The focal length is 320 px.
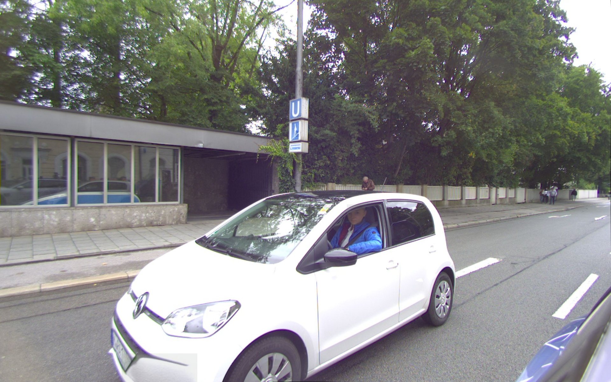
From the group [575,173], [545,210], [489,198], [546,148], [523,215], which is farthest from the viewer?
[575,173]

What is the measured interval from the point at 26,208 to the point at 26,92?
16.3 feet

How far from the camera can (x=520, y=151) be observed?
2862 centimetres

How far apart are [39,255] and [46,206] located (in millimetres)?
2612

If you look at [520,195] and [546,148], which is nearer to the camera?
[546,148]

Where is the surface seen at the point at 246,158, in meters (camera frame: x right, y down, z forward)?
(-2.48, -1.26, 14.19)

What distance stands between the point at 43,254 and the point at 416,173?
18877mm

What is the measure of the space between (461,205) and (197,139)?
1964 cm

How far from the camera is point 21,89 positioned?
9.67 meters

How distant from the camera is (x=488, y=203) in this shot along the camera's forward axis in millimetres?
25752

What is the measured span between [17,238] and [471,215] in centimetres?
1789

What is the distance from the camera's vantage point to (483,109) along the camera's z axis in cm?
1459

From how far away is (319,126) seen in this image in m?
13.0

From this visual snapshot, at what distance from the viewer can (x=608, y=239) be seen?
951cm

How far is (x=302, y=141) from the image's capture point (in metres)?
12.7

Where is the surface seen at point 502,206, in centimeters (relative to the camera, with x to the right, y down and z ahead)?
(1510, 138, 2371)

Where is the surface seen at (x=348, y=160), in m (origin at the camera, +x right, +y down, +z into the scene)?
(2.21, -1.21, 14.73)

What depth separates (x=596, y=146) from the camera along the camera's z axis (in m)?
33.1

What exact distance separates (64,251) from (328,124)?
9764mm

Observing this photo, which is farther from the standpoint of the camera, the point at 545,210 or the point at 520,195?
the point at 520,195

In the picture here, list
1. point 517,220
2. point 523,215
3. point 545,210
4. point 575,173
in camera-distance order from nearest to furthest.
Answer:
1. point 517,220
2. point 523,215
3. point 545,210
4. point 575,173

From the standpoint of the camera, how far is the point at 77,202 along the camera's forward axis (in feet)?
27.8

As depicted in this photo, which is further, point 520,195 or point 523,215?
point 520,195
